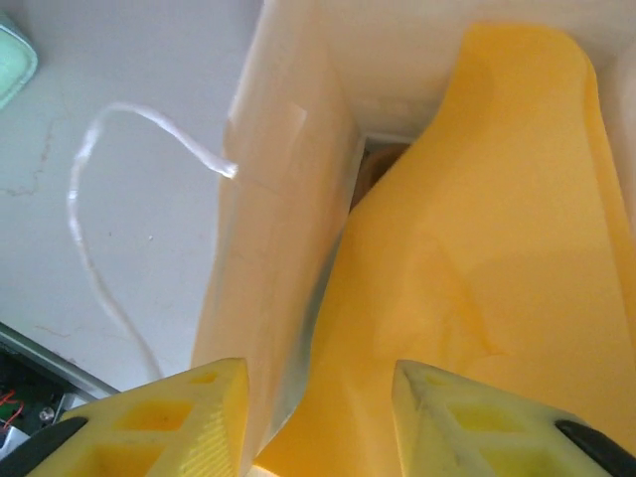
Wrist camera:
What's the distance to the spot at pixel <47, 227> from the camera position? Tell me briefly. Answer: Looking through the camera, the spot at pixel <47, 227> is about 43.1 cm away.
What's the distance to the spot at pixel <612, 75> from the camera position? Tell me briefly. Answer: Looking through the camera, the spot at pixel <612, 75> is about 13.4 cm away.
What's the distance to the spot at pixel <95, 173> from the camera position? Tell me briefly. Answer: Looking through the camera, the spot at pixel <95, 173> is about 42.0 cm away.
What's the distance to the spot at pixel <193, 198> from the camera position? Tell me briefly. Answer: Looking through the camera, the spot at pixel <193, 198> is about 39.7 cm away.
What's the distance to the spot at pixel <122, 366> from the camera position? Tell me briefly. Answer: Looking through the camera, the spot at pixel <122, 366> is about 41.1 cm away.
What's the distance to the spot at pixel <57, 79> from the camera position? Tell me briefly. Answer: Looking through the camera, the spot at pixel <57, 79> is about 43.2 cm away.
